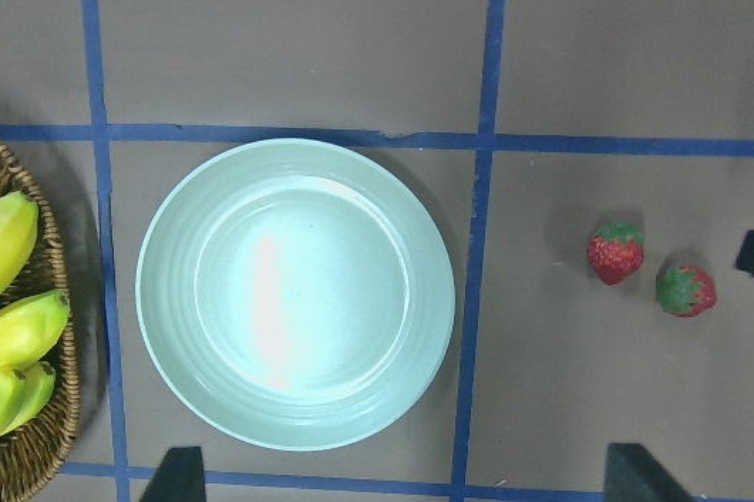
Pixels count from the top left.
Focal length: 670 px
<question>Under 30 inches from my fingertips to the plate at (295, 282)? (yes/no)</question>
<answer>Yes.</answer>
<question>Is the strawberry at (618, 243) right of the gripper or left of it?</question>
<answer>Right.</answer>
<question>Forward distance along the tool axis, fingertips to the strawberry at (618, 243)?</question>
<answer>Approximately 24.0 centimeters.</answer>
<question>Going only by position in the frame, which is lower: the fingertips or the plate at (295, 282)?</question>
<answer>The fingertips.</answer>
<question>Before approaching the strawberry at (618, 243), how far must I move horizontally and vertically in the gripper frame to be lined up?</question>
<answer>13.6 centimeters right / 2.2 centimeters up.</answer>
